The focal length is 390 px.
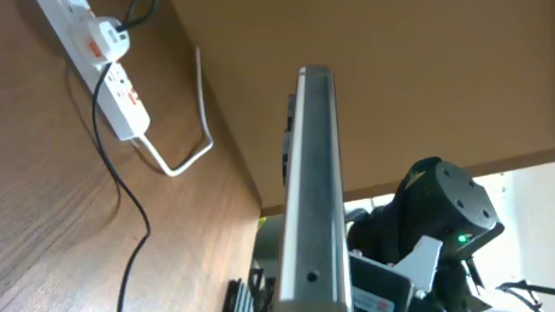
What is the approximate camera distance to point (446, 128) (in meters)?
0.889

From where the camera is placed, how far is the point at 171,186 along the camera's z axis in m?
0.645

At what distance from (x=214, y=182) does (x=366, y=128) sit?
1.234 feet

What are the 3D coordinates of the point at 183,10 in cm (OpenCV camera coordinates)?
(-20.1, -31.6, 87.6)

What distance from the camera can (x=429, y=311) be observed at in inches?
7.53

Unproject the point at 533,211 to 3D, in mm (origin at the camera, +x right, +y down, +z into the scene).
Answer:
(2093, 451, 2976)

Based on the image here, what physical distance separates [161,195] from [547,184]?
3213 mm

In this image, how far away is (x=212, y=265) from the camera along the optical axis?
2.290ft

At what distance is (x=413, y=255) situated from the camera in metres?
0.195

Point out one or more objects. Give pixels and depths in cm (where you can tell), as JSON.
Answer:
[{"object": "charger", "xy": [110, 39], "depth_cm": 49.0}, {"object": "phone", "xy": [313, 190]}]

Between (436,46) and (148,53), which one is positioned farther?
(436,46)

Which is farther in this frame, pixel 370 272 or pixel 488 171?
pixel 488 171

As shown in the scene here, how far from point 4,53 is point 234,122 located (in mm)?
588

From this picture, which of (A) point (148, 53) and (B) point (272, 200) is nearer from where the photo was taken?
(A) point (148, 53)

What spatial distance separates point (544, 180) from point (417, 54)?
272.6 centimetres

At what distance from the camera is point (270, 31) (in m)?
0.862

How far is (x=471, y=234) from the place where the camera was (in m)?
0.251

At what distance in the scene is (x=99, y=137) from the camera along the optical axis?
509mm
